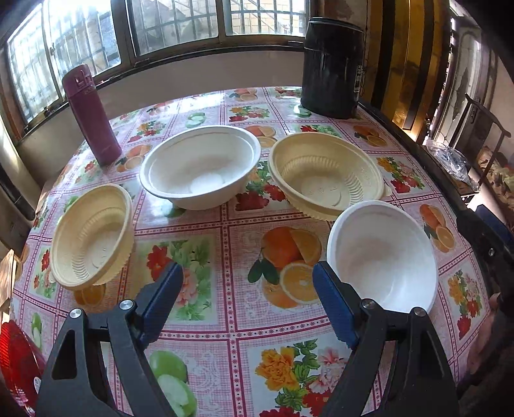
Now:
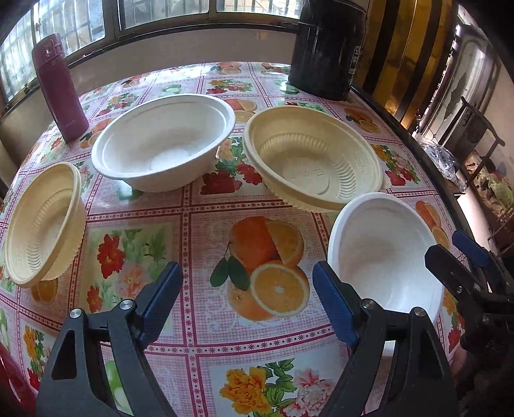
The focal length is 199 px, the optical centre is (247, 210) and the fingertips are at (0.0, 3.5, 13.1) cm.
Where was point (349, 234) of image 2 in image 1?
[346, 237]
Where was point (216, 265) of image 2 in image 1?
[252, 266]
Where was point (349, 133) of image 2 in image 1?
[356, 151]
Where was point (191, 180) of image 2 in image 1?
[227, 200]
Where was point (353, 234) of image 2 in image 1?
[352, 237]
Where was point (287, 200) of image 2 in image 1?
[306, 212]
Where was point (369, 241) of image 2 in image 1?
[368, 242]
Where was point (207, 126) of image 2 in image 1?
[236, 154]
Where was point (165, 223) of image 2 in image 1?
[207, 235]
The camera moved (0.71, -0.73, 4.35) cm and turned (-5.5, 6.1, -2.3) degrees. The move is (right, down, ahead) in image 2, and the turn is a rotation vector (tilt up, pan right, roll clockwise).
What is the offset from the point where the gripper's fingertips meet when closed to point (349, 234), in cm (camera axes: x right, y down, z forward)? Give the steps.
Match in image 1: (346, 237)
Lens distortion: too large to triangulate
Depth by eye ≈ 13.9 cm
Right of the camera ≈ 7.9 cm
Down from the camera ≈ 1.9 cm
From the fingertips = (right, down, depth) − fingertips = (7.9, 1.9, 13.9) − (0.0, 3.5, 13.1) = (7.9, -1.6, 0.8) cm
Between the fingers? no
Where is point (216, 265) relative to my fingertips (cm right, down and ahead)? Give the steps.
Match in image 1: (252, 266)
Lens distortion: small
Without the rotation = (252, 266) rotated by (5.5, -6.1, 2.3) degrees = (229, 246)
Disparity in y = 246 − 265 = -19 px
Pixels from centre = 246 − 210 = 36 px
Depth = (focal length × move down − pixels from centre × move ahead) / disparity = (199 × (-0.73) − 36 × 4.35) / (-19) = (-145.27 − 156.6) / (-19) = -301.87 / (-19) = 15.9 cm
Right of the camera ≈ -2.6 cm
Down from the camera ≈ 4.6 cm
From the fingertips = (right, down, depth) − fingertips = (-2.6, 4.6, 15.9) − (0.0, 3.5, 13.1) = (-2.6, 1.1, 2.8) cm
Between the fingers? no
